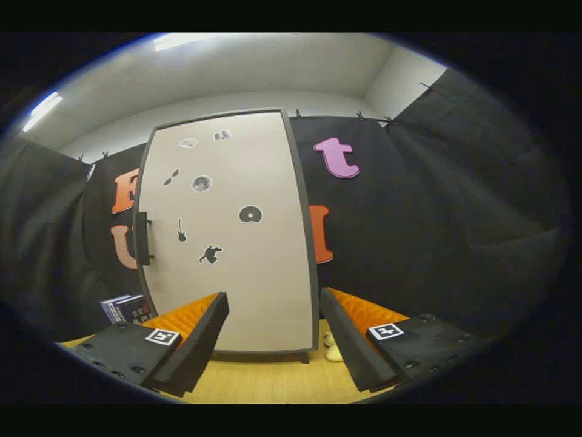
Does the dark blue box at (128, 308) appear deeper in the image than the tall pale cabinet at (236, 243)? yes
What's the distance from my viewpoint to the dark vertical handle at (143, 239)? 325 mm
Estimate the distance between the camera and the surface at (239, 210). 388 mm
